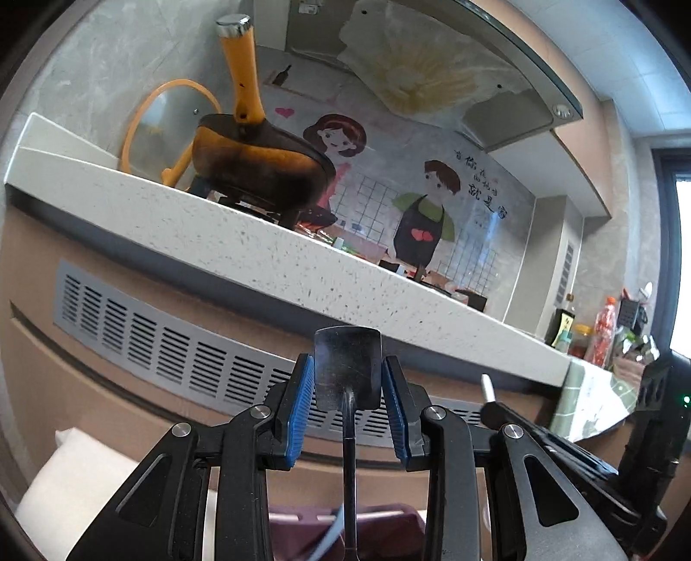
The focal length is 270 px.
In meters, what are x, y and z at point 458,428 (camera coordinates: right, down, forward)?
(0.034, 0.041, 0.068)

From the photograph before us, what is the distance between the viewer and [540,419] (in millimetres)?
361

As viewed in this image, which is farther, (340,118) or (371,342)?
(340,118)

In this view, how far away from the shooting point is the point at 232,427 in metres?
0.07

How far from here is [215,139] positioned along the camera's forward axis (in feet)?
1.09

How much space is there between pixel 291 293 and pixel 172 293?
0.12 meters

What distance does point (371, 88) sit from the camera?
0.71 m

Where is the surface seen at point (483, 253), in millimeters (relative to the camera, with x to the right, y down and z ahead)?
(534, -148, 936)

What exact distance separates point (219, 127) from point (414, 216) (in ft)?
2.22

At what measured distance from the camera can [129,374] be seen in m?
0.20

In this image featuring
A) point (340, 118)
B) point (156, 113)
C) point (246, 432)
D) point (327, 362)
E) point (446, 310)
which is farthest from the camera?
point (340, 118)

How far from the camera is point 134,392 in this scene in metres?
0.20

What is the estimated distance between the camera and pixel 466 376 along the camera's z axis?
0.29 meters

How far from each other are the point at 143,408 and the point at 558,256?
1263 millimetres

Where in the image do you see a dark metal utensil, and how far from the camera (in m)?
(348, 367), 0.116 m

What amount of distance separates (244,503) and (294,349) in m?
0.20

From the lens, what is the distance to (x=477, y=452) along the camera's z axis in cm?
6.4

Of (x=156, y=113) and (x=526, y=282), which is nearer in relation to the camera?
(x=156, y=113)
